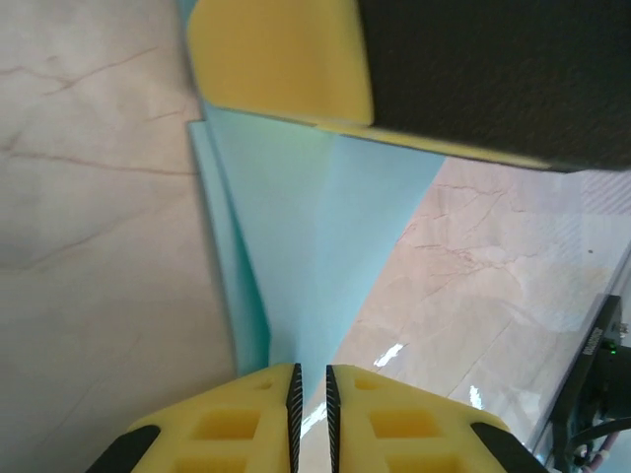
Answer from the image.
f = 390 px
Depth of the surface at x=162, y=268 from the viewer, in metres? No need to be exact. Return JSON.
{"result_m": 0.07}
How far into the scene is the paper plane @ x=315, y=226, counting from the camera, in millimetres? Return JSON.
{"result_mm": 101}
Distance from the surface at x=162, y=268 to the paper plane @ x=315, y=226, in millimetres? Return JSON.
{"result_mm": 42}
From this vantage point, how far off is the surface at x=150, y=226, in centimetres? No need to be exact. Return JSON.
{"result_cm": 7}
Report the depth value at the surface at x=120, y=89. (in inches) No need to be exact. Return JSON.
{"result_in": 3}
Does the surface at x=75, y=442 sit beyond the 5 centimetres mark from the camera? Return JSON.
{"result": true}
